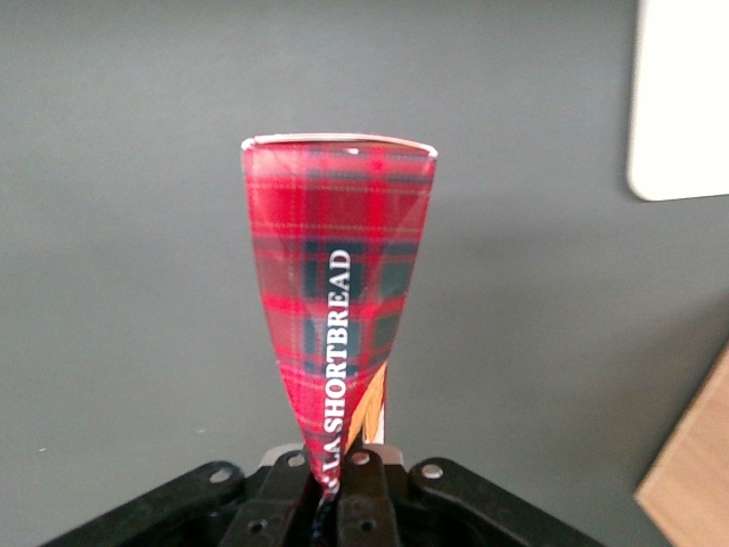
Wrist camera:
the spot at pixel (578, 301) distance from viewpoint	21.2 inches
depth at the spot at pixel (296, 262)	3.5 inches
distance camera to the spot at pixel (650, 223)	20.2 inches
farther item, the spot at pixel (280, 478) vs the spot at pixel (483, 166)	The spot at pixel (483, 166)
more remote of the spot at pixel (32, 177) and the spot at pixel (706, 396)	The spot at pixel (706, 396)
